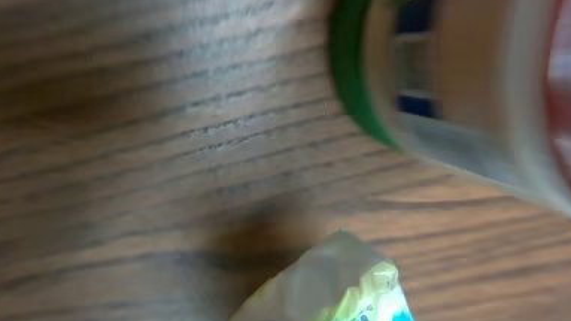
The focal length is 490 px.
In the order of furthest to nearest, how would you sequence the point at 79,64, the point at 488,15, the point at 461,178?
the point at 461,178 → the point at 79,64 → the point at 488,15

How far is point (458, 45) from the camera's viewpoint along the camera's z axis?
92 mm

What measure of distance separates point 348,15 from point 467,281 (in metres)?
0.109

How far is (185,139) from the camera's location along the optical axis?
143 millimetres

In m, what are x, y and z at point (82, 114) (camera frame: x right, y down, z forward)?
(-0.056, -0.013, 0.134)

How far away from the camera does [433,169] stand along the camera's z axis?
0.169 metres

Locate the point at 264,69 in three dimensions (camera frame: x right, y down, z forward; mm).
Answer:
(-6, -27, 146)

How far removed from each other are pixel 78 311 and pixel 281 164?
0.076 meters

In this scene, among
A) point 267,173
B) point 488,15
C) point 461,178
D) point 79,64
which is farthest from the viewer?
point 461,178

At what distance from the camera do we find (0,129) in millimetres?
128

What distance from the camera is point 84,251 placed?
0.140 meters

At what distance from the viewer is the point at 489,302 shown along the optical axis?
7.40 inches

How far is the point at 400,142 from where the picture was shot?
133 millimetres

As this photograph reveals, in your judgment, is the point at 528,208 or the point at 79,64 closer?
the point at 79,64

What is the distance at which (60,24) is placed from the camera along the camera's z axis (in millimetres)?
128

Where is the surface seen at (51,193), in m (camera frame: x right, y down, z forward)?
(-0.066, 0.009, 0.135)

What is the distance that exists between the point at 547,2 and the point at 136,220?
0.116 metres

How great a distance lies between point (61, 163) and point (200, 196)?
0.040 metres

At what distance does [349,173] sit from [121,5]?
84 mm

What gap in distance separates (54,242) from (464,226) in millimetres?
138

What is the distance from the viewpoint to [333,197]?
160 mm

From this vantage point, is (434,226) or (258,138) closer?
(258,138)
